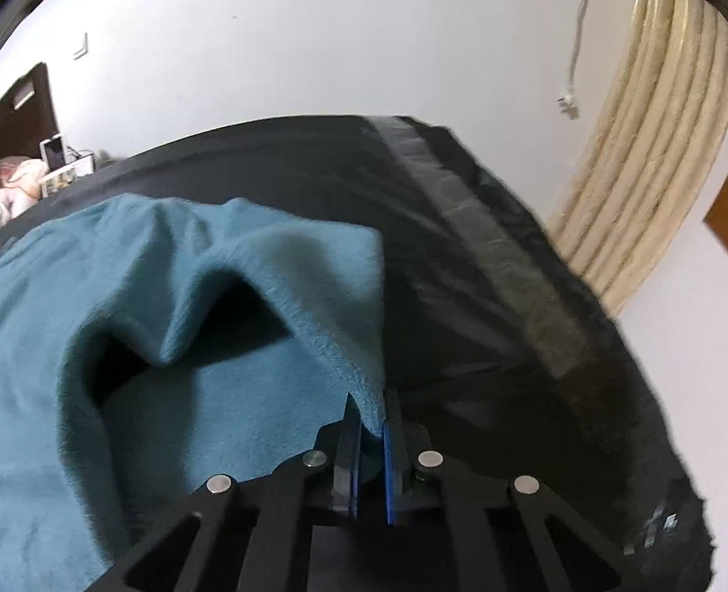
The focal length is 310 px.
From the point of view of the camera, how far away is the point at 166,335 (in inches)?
5.70

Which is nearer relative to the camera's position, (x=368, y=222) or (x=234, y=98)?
(x=368, y=222)

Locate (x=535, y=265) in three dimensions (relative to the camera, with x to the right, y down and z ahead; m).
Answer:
(0.139, -0.026, 0.221)

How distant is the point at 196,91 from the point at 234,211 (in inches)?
36.51

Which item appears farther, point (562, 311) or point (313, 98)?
point (313, 98)

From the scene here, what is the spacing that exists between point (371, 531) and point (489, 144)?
3.794ft

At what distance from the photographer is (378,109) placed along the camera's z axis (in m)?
0.868

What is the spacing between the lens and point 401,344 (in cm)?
16.7

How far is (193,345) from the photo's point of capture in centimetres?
15.4

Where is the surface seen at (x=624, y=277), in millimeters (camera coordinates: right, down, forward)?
(821, -72, 719)

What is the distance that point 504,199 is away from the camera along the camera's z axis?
0.285m

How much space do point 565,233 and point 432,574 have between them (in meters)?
1.145

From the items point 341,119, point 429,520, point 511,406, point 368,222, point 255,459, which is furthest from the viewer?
point 341,119

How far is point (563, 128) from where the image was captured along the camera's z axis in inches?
33.37

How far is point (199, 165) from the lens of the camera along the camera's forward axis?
0.311m

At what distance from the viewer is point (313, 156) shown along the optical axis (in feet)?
1.042

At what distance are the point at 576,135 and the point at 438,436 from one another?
1.183m

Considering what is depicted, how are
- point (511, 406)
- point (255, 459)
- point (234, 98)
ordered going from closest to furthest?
1. point (255, 459)
2. point (511, 406)
3. point (234, 98)

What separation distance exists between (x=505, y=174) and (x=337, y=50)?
74.4cm

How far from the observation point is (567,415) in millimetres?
140

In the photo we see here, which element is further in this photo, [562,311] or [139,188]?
[139,188]

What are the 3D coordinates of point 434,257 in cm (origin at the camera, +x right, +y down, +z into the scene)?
(5.0, -2.8, 21.6)

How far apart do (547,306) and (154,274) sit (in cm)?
26.9
